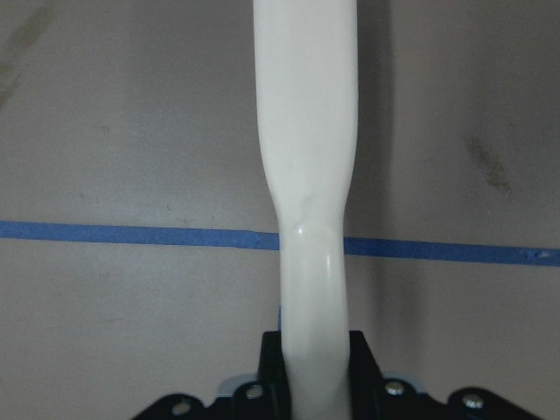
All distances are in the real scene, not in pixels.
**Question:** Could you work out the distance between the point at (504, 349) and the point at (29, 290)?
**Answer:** 27.0 cm

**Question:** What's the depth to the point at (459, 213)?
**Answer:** 21.8 cm

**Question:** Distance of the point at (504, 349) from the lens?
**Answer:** 22.8 cm

